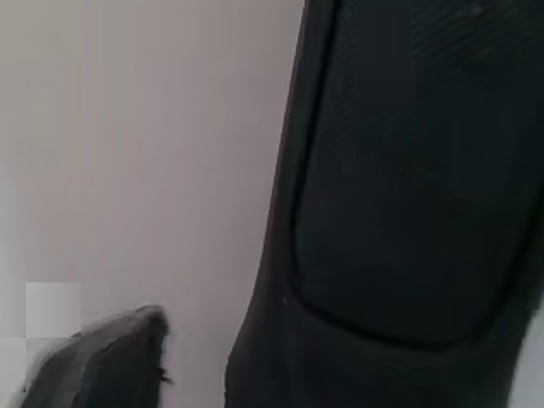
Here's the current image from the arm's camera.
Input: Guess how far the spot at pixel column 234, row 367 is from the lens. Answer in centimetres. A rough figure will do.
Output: 10
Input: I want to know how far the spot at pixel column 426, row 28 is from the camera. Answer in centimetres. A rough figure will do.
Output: 7
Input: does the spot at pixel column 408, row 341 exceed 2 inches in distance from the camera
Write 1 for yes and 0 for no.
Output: 1
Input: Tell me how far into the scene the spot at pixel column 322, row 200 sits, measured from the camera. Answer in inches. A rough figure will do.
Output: 3
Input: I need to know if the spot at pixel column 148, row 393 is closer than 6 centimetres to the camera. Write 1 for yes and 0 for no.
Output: 0
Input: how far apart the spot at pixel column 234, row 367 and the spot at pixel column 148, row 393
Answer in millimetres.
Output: 13
